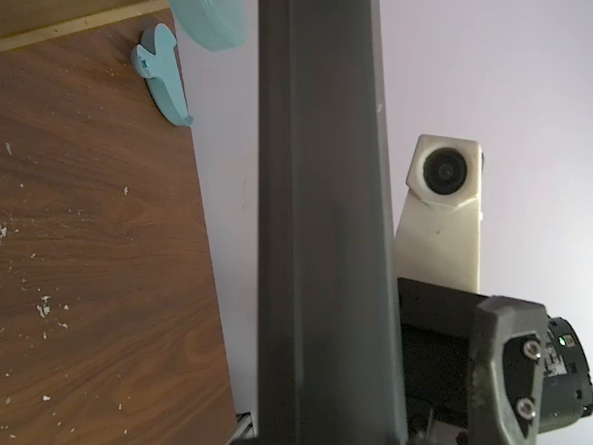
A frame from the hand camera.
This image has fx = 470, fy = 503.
<question>Depth reading at the spot at pixel (289,37)?</question>
<answer>Approximately 0.106 m.</answer>
<question>does the spot at pixel (279,157) exceed 0.14 m in distance from the camera
Yes or no?</question>
<answer>No.</answer>
<question>Depth estimate for the spot at pixel (408,215), please.</question>
<answer>Approximately 0.238 m.</answer>
<question>How far away from the viewer does the spot at pixel (584,115) sit?</question>
<answer>Approximately 0.694 m.</answer>
<question>The spot at pixel (447,11) vs the spot at pixel (366,95): how much deeper into the scene is the first?</question>
<answer>Approximately 0.638 m.</answer>
<question>please estimate depth for the spot at pixel (591,14)</question>
<answer>Approximately 0.690 m.</answer>
